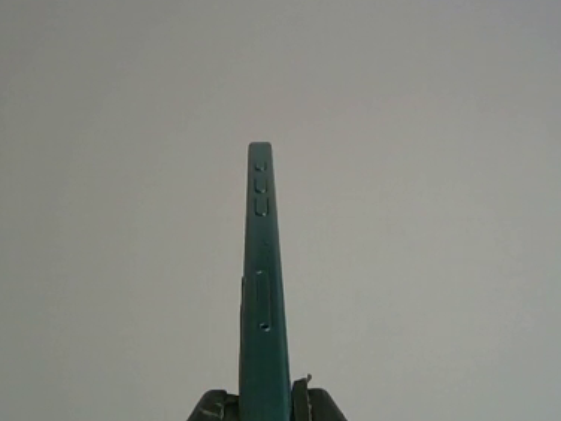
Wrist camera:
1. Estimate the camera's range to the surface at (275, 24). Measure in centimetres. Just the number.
59.3
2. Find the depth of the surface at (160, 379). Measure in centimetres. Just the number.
52.2
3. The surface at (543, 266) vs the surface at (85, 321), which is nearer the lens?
surface at (85, 321)
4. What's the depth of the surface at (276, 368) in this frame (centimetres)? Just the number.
9.4
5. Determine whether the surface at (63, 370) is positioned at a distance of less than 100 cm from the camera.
yes
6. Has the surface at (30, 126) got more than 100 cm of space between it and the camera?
no
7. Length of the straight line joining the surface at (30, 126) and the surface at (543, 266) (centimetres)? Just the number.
52.8
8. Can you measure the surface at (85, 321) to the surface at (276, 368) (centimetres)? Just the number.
46.3
